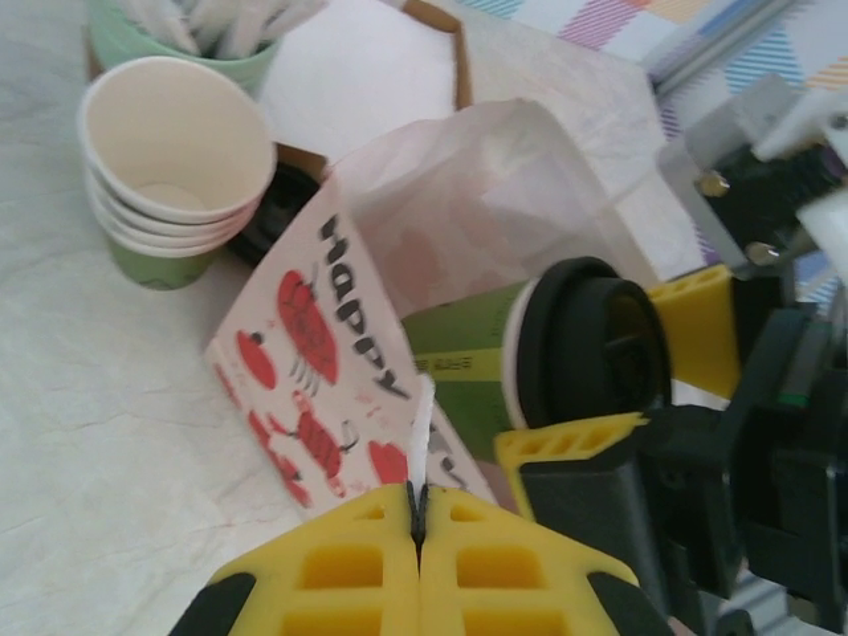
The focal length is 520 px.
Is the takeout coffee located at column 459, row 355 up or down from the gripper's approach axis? You'd move down.
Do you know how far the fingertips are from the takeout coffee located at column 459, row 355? 10.9 centimetres from the fingertips.
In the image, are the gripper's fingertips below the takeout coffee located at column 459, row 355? Yes.
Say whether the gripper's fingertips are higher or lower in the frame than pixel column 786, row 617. The gripper's fingertips are higher in the frame.
